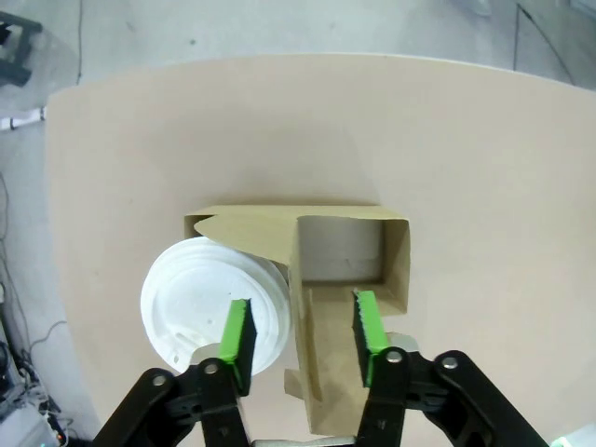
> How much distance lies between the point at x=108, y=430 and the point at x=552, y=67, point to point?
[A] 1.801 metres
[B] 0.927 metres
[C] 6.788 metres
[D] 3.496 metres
[A]
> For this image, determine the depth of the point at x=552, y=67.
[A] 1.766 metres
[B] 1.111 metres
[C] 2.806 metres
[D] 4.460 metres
[B]
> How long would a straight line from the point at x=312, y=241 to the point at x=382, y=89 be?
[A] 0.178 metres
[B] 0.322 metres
[A]
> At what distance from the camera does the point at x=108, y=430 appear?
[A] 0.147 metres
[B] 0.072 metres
[B]
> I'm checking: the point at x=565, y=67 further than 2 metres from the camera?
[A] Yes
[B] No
[B]
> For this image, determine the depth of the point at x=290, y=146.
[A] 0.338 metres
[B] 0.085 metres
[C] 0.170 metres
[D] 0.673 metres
[A]
